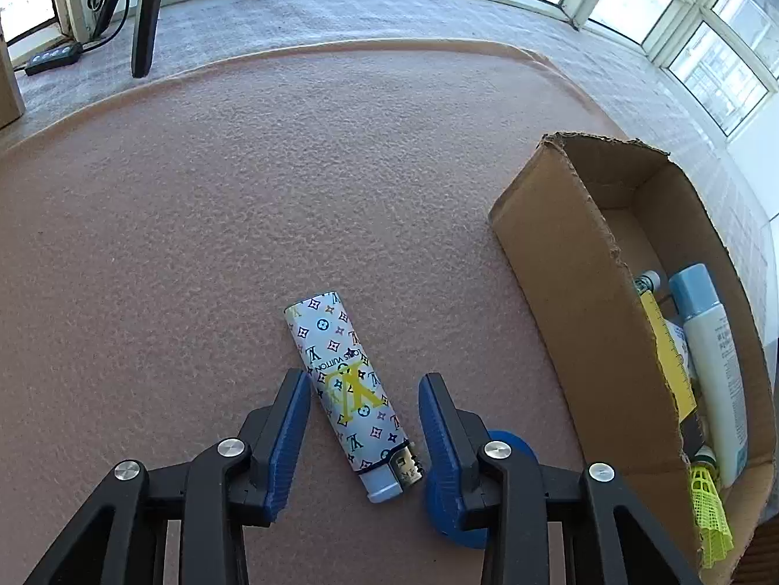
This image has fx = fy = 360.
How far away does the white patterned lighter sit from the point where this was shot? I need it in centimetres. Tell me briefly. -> The estimated depth of the white patterned lighter from the camera is 12.5 cm.
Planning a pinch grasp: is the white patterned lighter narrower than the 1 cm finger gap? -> nope
